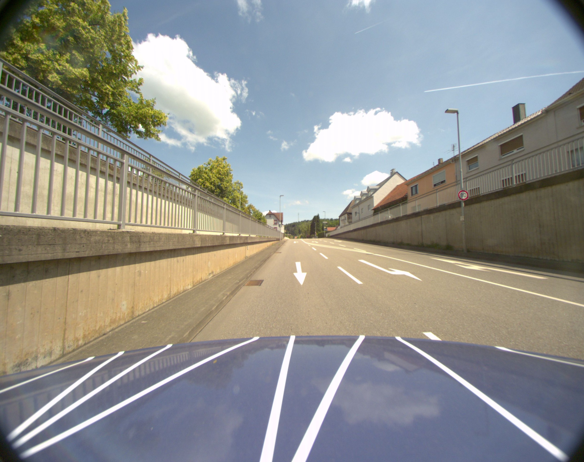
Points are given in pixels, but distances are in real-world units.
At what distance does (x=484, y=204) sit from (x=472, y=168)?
1280cm

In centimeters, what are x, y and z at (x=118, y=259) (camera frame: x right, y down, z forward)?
(-256, 39, 300)

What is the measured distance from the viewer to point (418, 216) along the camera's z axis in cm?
1615

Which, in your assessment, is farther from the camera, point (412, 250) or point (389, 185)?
point (389, 185)

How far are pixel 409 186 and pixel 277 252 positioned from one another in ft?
76.6

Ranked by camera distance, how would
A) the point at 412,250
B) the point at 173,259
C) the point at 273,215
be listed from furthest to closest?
the point at 273,215 → the point at 412,250 → the point at 173,259

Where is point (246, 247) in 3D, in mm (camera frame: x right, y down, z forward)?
(-2626, 793, 11482)

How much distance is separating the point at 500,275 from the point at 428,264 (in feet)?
8.08

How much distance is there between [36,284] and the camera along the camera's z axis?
2.13 m

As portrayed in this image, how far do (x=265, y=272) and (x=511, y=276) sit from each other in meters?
8.58

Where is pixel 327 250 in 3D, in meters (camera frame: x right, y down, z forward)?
(3.03, 1.48, 18.09)

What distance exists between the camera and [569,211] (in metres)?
7.37

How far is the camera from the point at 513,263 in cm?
828

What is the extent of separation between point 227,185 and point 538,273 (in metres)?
21.9

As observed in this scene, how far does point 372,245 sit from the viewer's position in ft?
73.2

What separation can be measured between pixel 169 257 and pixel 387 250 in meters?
15.8

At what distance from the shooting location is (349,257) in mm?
12409

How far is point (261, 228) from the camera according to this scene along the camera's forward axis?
1708 centimetres

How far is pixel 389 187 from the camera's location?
41.9m

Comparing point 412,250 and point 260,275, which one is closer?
point 260,275

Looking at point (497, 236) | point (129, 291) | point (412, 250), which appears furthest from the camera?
point (412, 250)

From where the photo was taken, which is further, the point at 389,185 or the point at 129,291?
the point at 389,185

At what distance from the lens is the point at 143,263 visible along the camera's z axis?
363 centimetres
